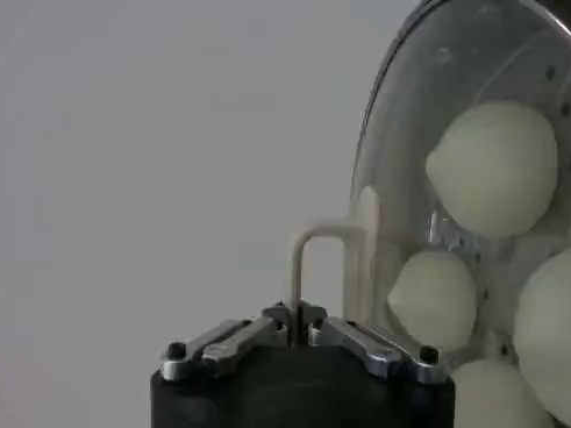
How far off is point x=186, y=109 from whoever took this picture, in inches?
18.4 in.
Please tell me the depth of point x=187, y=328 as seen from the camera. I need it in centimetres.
49.8 cm.
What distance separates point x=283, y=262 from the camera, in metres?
0.498 m.
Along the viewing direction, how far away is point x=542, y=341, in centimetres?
14.2 cm.
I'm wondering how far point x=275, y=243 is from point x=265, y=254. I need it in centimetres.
1.8 cm.
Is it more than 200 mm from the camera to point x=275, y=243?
Yes.
